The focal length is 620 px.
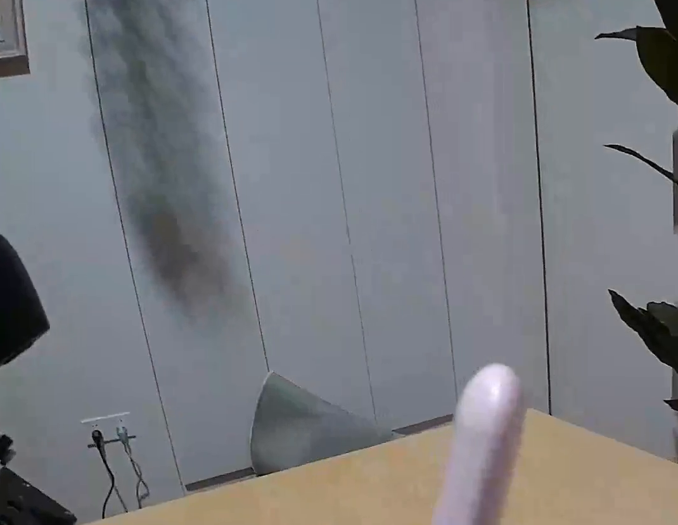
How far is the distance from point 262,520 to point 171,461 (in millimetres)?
1993

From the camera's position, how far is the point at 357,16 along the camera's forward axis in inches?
97.10

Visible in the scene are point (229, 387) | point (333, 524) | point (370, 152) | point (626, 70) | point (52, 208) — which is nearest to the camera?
point (333, 524)

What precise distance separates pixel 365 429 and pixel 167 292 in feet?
2.908

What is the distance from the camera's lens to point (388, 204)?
2.511m

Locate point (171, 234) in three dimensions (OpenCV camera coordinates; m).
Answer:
(-0.585, -0.106, 2.267)

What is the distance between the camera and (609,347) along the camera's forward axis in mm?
1984

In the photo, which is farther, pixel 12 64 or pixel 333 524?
pixel 12 64

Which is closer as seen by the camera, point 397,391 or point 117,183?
point 117,183

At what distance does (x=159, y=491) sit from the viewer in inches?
88.71

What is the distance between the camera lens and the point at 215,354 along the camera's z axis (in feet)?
7.580

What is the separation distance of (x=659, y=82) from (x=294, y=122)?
1.448 meters

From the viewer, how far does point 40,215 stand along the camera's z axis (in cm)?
213.9

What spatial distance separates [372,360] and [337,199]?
646 millimetres

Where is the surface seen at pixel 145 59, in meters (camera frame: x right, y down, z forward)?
(-0.652, -0.689, 2.238)

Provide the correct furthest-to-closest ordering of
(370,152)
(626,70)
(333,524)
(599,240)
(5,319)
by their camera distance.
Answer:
(370,152)
(599,240)
(626,70)
(333,524)
(5,319)

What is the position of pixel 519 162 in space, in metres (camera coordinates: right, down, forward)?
(0.636, -0.375, 2.239)

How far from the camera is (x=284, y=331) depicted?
2.388 metres

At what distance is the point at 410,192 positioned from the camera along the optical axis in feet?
8.332

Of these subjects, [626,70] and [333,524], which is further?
[626,70]

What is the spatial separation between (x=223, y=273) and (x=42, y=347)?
2.165 feet

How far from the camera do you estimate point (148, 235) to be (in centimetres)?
224.2

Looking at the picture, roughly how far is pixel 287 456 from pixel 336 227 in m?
0.887
